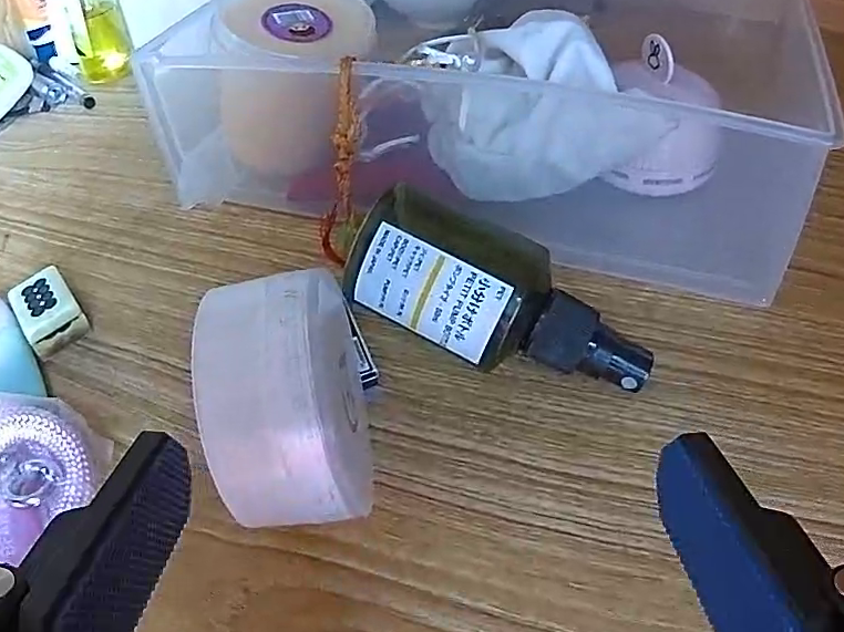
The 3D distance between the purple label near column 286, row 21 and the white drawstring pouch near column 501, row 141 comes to 10.7 cm.
